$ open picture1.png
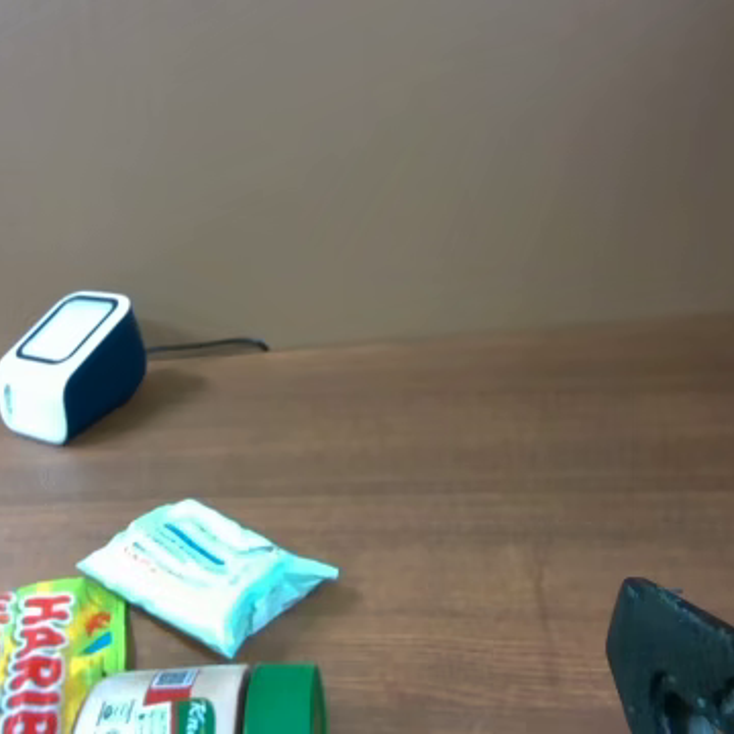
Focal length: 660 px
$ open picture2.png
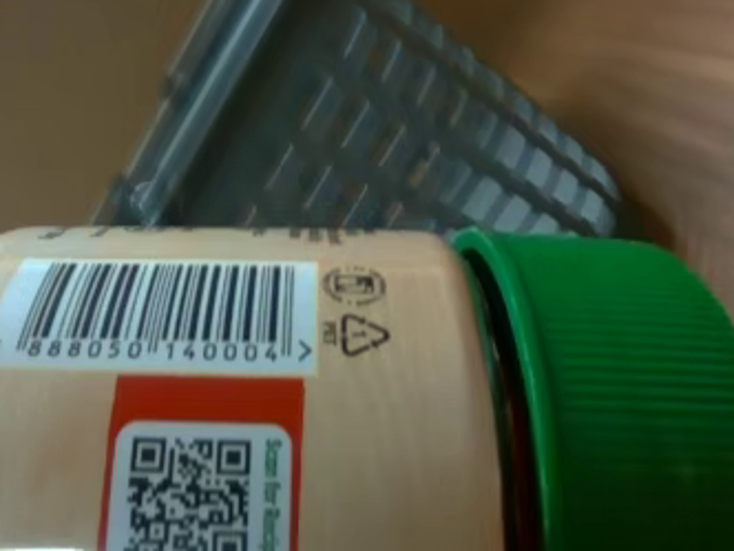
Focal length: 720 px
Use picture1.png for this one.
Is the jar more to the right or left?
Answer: Left
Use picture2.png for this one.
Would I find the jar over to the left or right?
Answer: Left
